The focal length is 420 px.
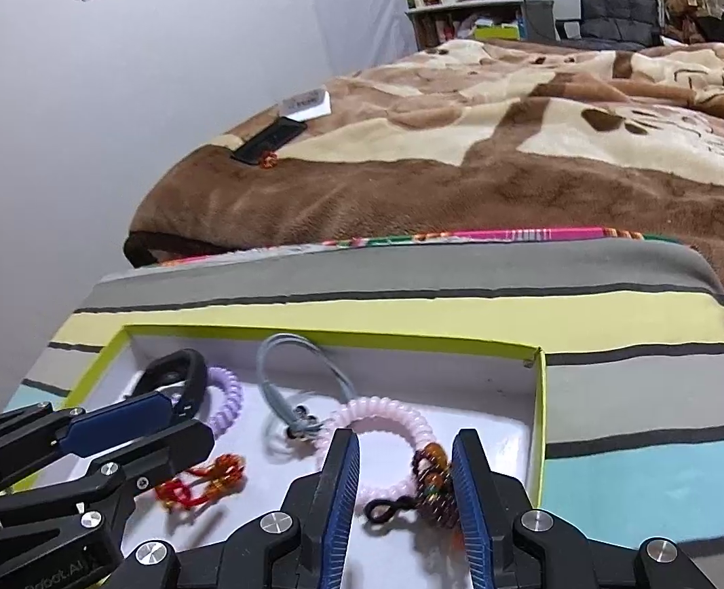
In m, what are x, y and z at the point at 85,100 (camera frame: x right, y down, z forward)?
(-0.962, -0.690, 1.094)

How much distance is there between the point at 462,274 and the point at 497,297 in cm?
3.0

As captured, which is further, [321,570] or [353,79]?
[353,79]

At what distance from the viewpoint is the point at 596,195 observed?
41.6cm

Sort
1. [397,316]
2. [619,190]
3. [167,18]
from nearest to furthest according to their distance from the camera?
[397,316] < [619,190] < [167,18]

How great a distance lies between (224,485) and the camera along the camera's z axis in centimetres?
17.6

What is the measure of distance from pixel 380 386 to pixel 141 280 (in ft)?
1.024

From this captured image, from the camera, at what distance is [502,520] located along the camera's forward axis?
0.075 m

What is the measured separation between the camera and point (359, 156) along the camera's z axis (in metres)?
0.660

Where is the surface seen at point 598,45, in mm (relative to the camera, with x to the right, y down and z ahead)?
(1033, -1183, 1439)

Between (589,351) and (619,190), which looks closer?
(589,351)

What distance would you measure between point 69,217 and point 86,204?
0.078 m

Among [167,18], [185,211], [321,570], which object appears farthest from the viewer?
[167,18]

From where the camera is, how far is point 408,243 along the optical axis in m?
0.294

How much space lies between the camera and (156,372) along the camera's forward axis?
233 mm

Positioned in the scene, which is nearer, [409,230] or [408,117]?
[409,230]

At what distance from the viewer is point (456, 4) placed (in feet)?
6.172

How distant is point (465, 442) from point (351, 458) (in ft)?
0.105

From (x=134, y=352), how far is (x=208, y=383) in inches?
3.39

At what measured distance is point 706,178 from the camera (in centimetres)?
37.9

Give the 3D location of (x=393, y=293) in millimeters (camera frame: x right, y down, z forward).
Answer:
(20, -1, 259)

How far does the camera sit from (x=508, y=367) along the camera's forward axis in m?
0.169

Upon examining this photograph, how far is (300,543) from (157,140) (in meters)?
1.610
